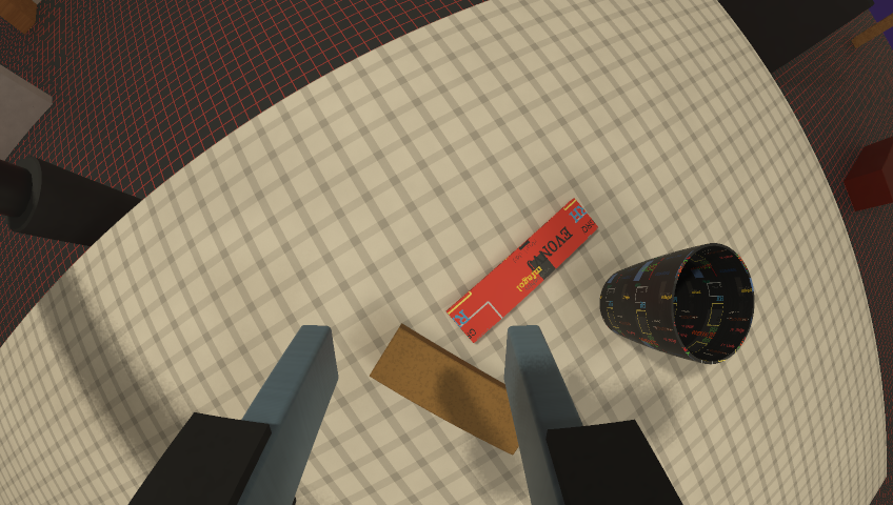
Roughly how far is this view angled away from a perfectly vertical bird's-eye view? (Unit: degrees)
7
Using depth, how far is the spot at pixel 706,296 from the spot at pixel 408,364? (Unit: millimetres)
225
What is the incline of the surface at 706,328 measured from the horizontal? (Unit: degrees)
87
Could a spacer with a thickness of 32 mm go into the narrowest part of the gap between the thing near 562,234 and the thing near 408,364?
no
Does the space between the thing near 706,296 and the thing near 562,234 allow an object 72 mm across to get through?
no
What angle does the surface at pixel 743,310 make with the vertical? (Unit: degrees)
1
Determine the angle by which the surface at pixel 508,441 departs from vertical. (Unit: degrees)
90
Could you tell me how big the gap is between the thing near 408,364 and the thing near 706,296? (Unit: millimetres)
84
